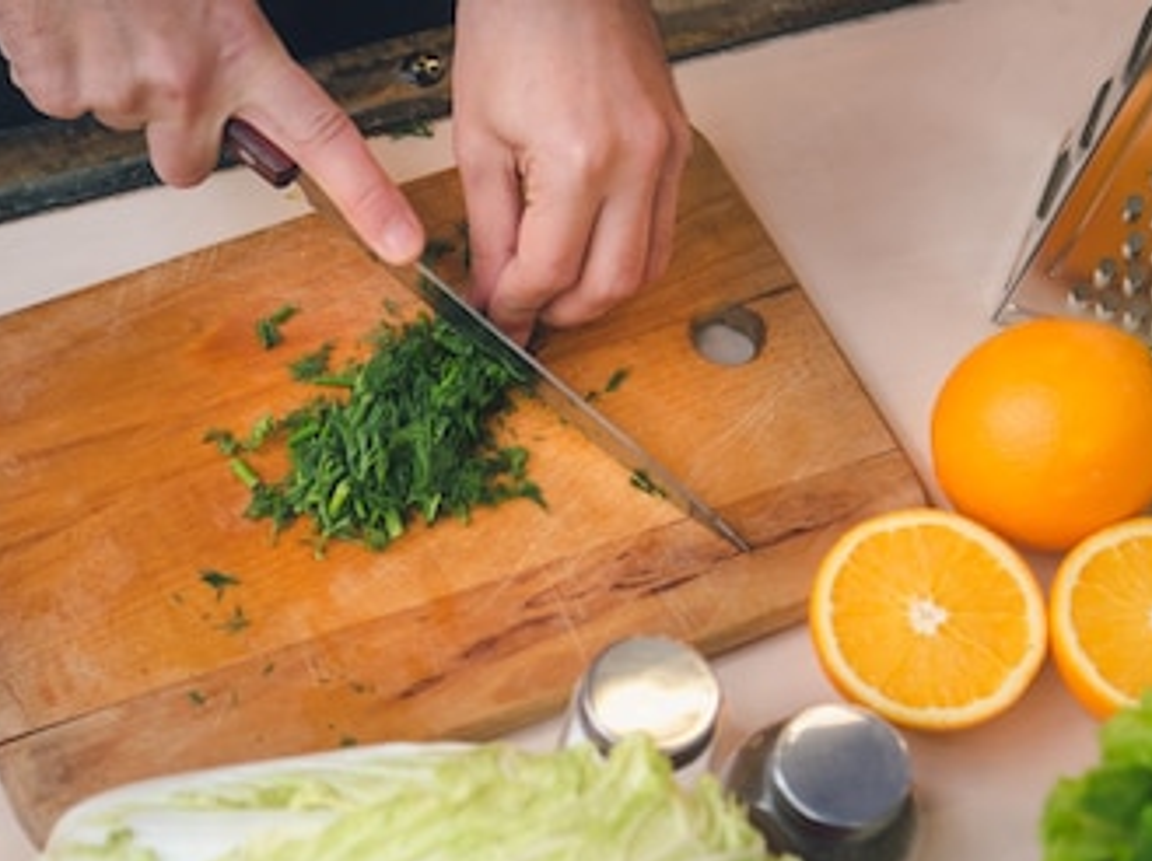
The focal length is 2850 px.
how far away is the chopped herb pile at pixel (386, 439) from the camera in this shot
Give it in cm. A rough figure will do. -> 103 centimetres
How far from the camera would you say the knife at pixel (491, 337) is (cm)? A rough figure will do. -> 104 centimetres
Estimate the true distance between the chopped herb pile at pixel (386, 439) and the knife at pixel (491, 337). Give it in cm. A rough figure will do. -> 6 centimetres
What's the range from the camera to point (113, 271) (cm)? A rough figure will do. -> 109 centimetres
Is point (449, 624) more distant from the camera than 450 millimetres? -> yes
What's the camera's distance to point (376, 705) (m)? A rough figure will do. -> 0.99 metres
